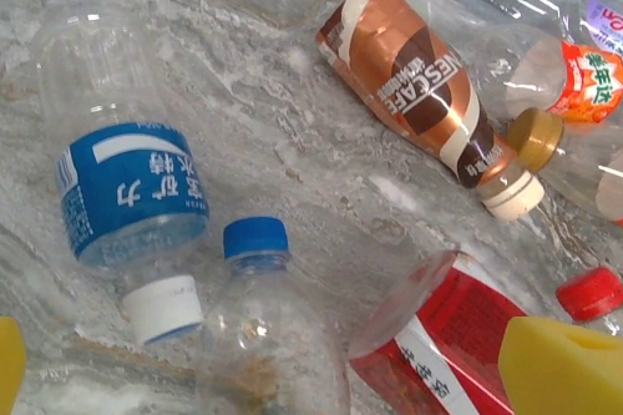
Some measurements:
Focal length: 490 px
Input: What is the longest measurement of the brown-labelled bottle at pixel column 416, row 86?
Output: Approximately 162 millimetres
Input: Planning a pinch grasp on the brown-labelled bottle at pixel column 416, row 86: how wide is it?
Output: Approximately 49 millimetres
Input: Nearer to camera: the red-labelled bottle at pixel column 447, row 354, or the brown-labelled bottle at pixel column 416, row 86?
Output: The red-labelled bottle
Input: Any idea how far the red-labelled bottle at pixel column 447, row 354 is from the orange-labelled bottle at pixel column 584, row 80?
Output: Approximately 213 millimetres
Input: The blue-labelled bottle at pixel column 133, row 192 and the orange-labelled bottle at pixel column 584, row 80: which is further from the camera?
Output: The orange-labelled bottle
